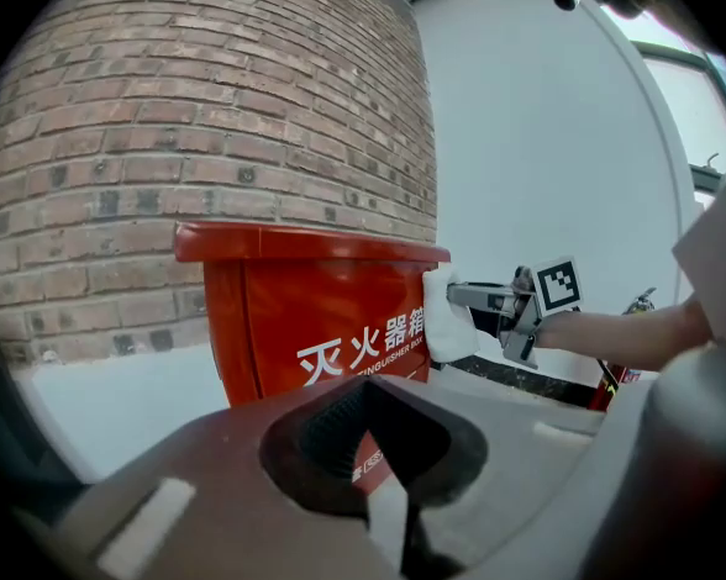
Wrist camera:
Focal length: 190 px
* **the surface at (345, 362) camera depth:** 19 cm
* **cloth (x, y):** (441, 325)
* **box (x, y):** (324, 299)
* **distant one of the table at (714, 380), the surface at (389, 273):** not visible
